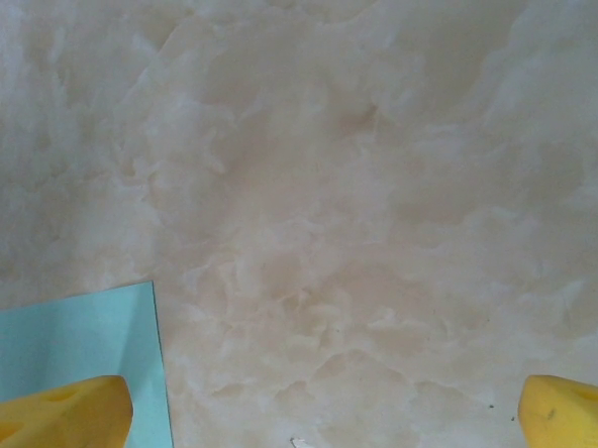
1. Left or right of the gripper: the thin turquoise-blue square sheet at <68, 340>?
left
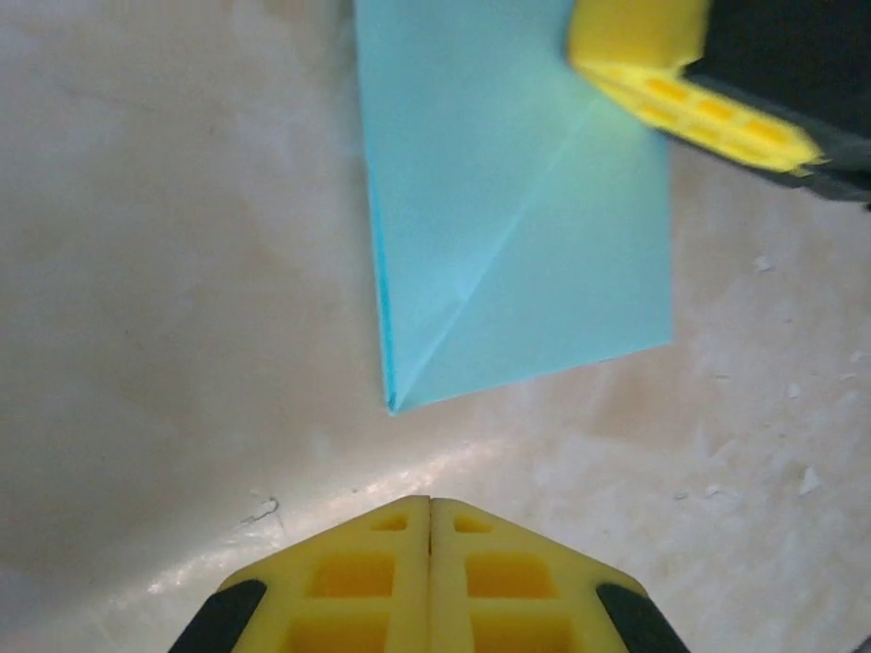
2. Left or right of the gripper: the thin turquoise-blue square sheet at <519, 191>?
right
